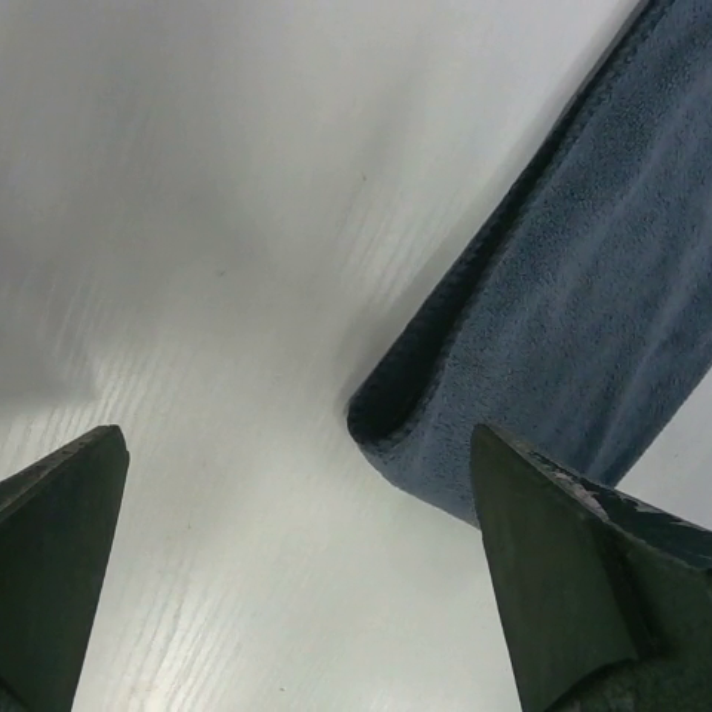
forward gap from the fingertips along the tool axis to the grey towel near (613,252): 9.6 cm
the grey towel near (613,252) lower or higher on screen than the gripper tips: higher
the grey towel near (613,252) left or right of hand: right
